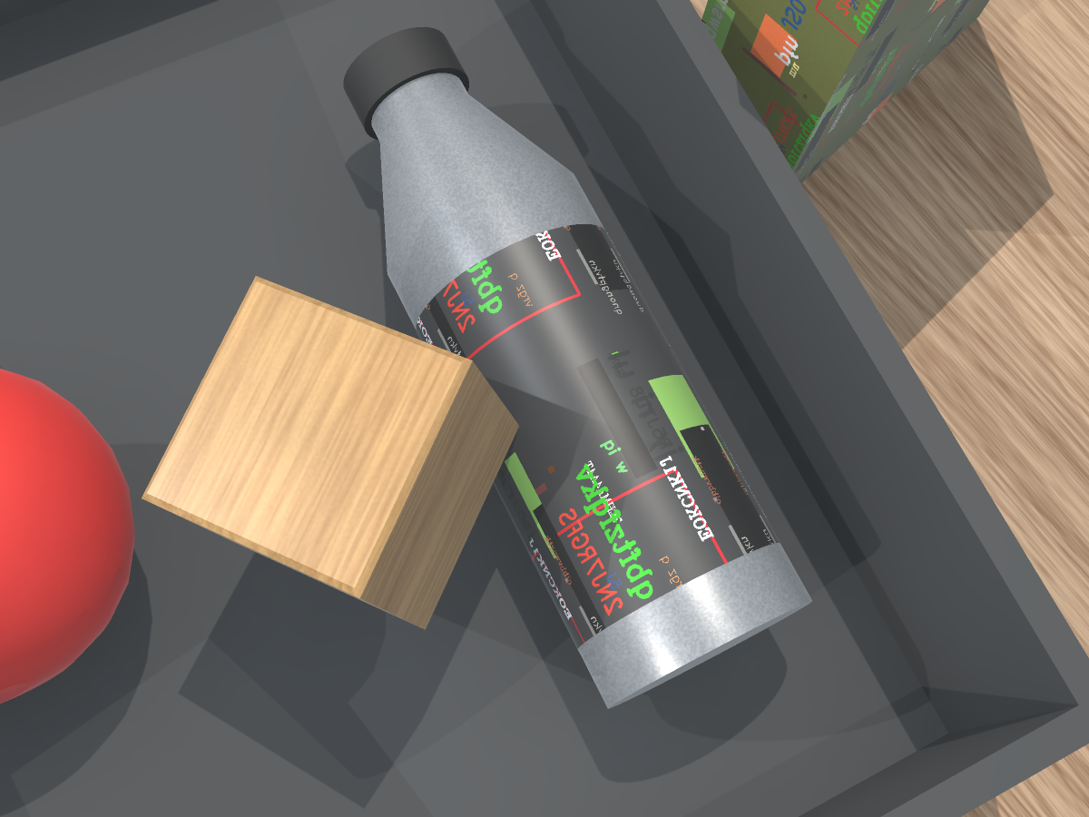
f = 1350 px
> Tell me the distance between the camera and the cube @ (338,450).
259 mm
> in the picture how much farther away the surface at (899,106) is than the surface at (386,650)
63 mm
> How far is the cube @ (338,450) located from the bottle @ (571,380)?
64 mm
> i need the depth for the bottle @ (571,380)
303 mm
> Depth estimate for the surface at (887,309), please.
376 mm
